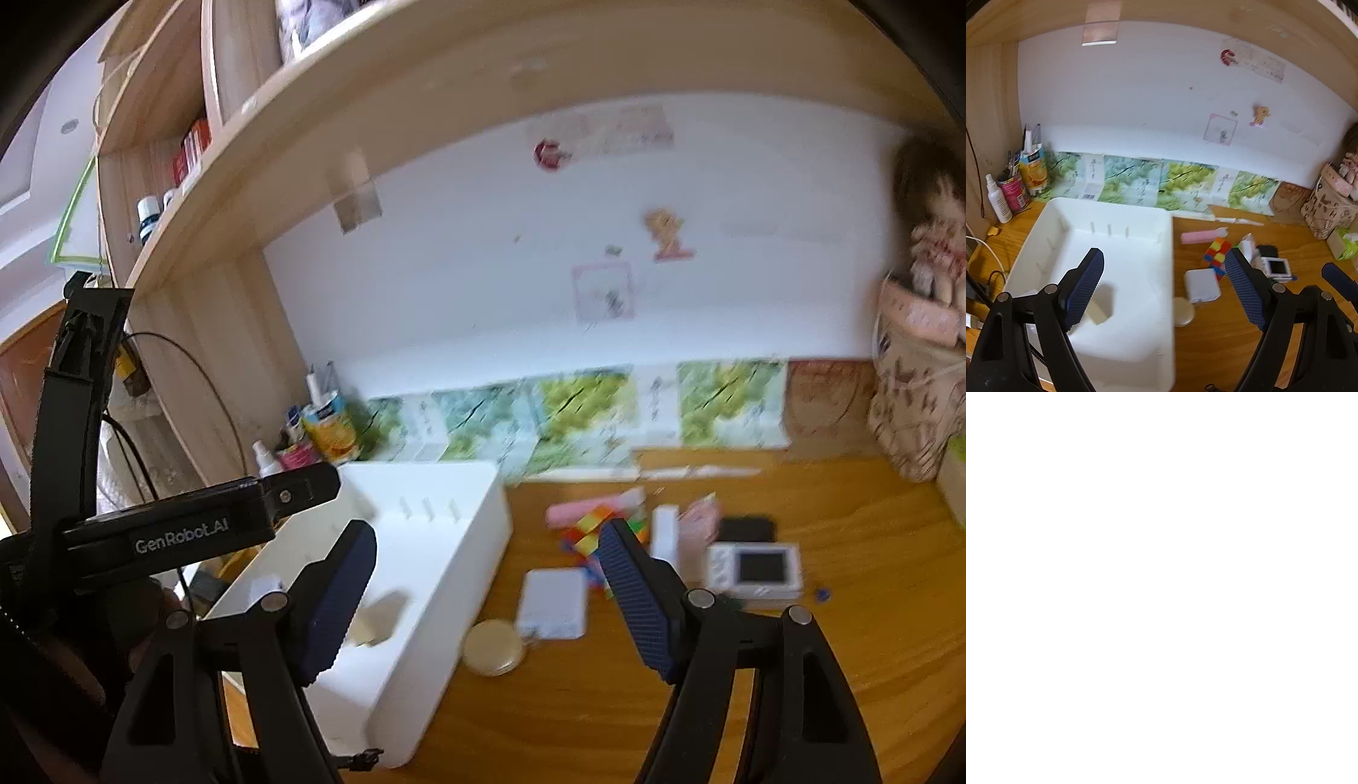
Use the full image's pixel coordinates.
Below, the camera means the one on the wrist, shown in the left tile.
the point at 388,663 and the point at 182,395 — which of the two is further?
the point at 182,395

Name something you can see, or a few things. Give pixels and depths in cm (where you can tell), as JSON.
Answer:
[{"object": "wooden counter", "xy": [885, 644]}, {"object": "flat white square adapter", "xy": [552, 603], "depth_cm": 28.3}, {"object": "round beige lid", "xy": [491, 647], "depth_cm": 27.4}, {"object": "multicoloured puzzle cube", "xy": [589, 531], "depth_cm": 31.1}]

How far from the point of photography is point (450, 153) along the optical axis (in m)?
0.38

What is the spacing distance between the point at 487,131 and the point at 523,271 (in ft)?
0.63

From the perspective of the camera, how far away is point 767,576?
0.23 m

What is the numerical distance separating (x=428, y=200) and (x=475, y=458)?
0.38 m

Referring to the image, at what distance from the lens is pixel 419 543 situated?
0.43 m

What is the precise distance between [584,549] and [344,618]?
248mm

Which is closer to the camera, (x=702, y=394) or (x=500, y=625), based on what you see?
(x=500, y=625)

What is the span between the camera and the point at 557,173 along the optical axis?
13.99 inches

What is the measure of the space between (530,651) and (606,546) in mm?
228

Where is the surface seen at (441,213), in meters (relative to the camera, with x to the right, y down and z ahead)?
(-0.064, -0.279, 0.429)

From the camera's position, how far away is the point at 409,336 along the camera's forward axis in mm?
549

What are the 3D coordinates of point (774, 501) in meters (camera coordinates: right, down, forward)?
(0.313, 0.082, 0.316)

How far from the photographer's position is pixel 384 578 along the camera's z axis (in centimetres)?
39.5

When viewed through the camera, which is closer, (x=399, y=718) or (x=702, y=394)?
(x=399, y=718)

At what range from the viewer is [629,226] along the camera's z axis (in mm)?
362

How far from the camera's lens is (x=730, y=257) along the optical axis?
33.2 cm
